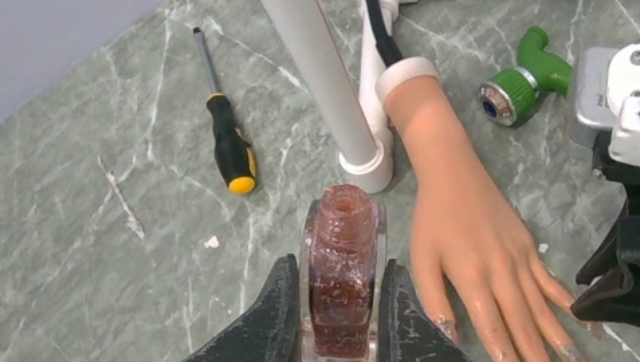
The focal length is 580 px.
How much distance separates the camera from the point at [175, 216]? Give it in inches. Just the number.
19.9
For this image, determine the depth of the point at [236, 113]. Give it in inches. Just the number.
21.0
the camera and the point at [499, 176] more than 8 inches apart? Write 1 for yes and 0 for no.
1
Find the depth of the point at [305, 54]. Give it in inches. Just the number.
12.1
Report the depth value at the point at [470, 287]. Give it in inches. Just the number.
14.2
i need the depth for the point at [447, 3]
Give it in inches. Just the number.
20.3
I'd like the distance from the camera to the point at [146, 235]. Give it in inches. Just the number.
19.9
